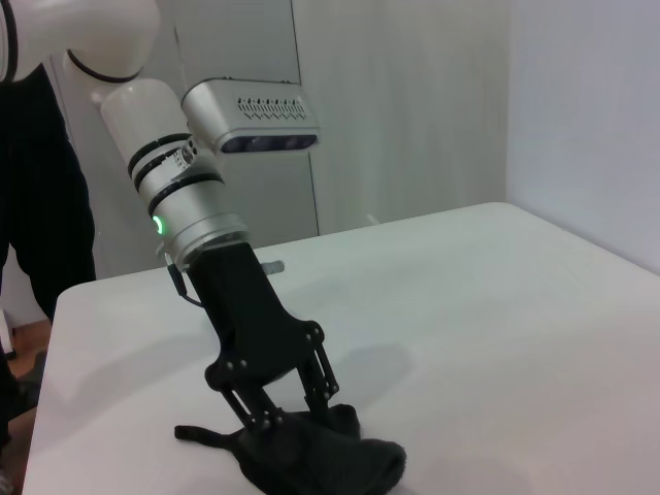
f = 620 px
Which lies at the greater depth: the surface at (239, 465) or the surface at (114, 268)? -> the surface at (114, 268)
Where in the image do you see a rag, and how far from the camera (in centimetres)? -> (330, 462), 38.1 centimetres
